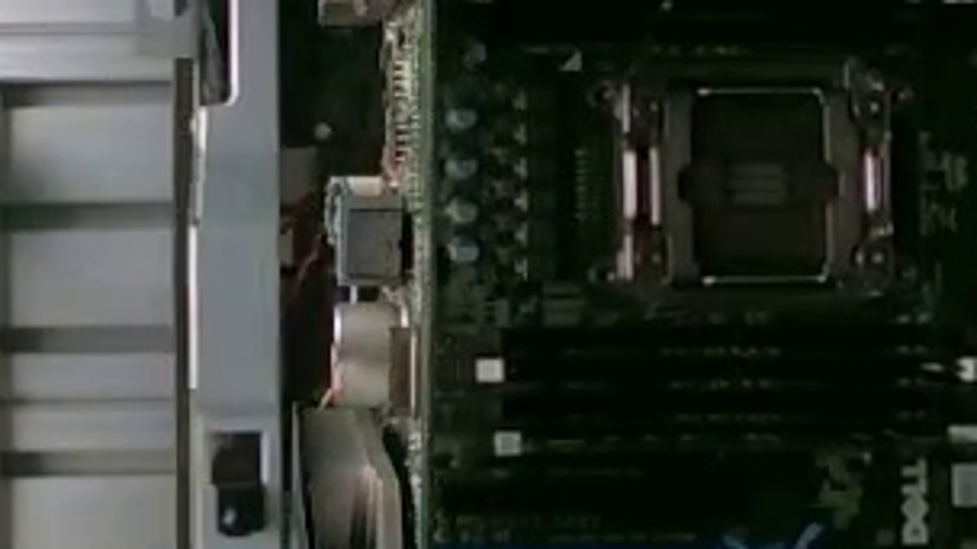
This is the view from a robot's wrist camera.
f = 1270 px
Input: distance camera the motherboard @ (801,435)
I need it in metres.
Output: 0.389 m
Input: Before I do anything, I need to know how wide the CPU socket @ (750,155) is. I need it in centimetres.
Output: 8.4 cm
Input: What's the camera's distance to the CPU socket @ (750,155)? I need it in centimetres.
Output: 39.2 cm
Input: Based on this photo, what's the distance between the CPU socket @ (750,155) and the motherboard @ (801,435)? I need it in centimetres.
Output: 8.8 cm
